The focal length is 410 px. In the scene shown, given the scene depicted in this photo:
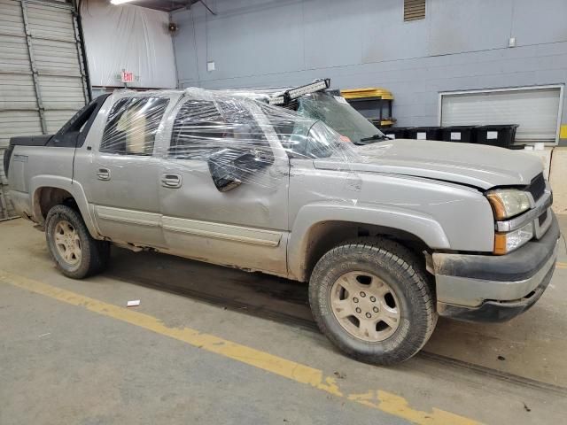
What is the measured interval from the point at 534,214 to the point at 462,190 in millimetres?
555

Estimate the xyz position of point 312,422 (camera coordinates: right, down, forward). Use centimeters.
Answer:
(16, 115, 227)

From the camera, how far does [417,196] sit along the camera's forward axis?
7.72 ft

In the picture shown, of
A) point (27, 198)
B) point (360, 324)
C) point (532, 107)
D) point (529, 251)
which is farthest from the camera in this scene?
point (532, 107)

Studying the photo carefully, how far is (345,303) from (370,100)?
6827 mm

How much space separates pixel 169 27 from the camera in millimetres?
11852

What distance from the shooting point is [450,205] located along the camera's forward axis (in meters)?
2.27

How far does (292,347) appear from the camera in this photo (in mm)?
3020

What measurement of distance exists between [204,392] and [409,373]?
1.32 meters

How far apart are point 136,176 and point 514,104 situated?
289 inches

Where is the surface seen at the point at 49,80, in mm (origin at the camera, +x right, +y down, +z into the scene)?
(-5101, -2883, 9016)

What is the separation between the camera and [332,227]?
2.85 metres

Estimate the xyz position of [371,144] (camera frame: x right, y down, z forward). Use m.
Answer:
(0.73, -0.56, 3.42)

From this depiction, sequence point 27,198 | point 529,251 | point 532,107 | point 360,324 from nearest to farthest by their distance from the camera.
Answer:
point 529,251, point 360,324, point 27,198, point 532,107

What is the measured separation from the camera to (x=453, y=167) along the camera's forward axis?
2434 mm

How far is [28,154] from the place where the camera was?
14.4ft

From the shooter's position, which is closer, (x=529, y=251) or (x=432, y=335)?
(x=529, y=251)

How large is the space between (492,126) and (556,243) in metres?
5.12

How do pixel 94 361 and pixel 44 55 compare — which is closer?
pixel 94 361

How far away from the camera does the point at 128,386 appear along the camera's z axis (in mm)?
2625

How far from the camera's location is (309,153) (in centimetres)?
285

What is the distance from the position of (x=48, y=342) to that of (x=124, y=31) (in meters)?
9.79

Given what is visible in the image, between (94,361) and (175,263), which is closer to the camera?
(94,361)
